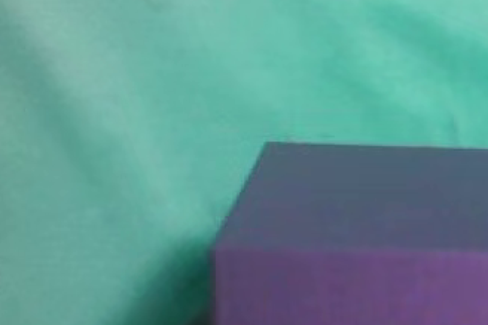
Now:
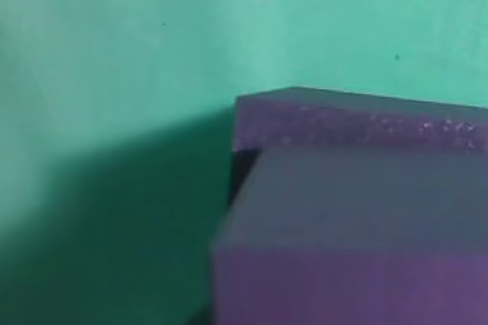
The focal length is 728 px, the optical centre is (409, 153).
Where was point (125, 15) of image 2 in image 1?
out of view
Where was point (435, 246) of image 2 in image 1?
moved
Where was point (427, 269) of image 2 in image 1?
moved
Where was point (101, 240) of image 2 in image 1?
out of view
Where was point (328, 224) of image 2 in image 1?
moved
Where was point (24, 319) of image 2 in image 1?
out of view
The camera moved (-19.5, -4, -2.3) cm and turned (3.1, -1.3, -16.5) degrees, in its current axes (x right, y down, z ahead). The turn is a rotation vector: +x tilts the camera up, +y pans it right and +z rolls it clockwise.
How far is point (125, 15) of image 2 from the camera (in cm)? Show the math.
In image 1: out of view, so can't triangulate
Estimated depth ≈ 23.1 cm
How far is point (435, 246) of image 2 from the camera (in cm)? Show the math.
In image 1: it moved, so can't triangulate
Estimated depth ≈ 9.5 cm
